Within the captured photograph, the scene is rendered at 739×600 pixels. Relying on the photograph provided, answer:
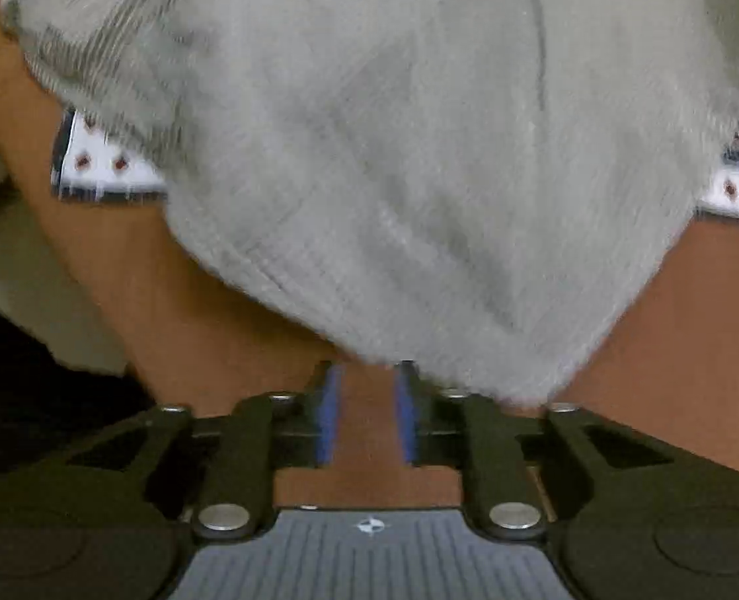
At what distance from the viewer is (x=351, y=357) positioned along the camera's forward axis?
17.4 cm

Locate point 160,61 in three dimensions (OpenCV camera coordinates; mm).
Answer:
(-92, -103, 184)

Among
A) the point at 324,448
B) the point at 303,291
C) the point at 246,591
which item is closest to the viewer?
the point at 246,591

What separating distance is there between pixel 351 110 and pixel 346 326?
84 mm

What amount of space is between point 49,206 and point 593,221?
230mm

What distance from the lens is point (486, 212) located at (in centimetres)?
17.6

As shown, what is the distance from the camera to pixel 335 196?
7.02 inches

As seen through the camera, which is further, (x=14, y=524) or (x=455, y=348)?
(x=455, y=348)

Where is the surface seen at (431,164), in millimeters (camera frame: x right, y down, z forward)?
(23, -51, 179)

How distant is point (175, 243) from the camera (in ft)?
0.603

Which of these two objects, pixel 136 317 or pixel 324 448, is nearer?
pixel 324 448

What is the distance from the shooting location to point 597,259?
0.175m

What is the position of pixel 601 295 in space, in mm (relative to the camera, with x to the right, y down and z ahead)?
(89, -1, 175)

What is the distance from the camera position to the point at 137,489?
0.061m

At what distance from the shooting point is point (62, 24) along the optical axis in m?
0.183

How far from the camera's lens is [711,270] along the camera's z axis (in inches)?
7.36

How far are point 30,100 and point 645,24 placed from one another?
31.3 cm

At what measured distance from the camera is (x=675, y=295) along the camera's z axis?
0.185 metres

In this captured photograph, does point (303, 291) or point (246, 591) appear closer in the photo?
point (246, 591)

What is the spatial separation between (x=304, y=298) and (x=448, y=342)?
2.10 inches

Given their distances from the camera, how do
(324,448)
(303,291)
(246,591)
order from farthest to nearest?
(303,291) → (324,448) → (246,591)

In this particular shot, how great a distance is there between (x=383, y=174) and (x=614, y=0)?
0.161 meters

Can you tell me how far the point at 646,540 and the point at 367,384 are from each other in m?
0.129
